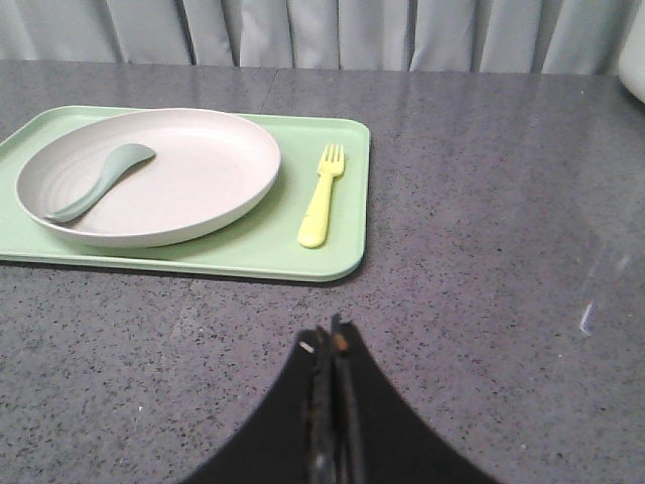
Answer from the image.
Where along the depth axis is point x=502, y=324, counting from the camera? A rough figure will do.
335 mm
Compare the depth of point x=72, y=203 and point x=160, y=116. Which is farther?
Point x=160, y=116
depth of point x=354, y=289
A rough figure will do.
362 mm
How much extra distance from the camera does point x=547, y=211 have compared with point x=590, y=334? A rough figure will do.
113 mm
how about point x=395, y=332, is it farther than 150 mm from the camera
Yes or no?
Yes
